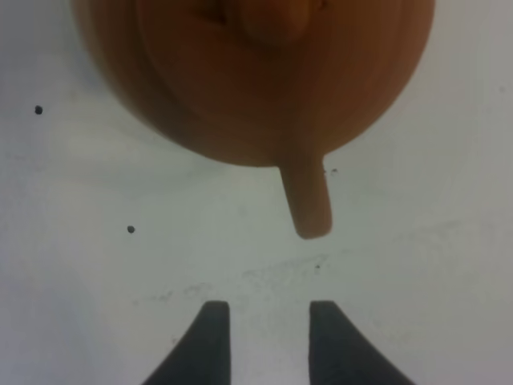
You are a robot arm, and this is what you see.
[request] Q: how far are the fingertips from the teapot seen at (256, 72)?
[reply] Close to 6.0 centimeters.
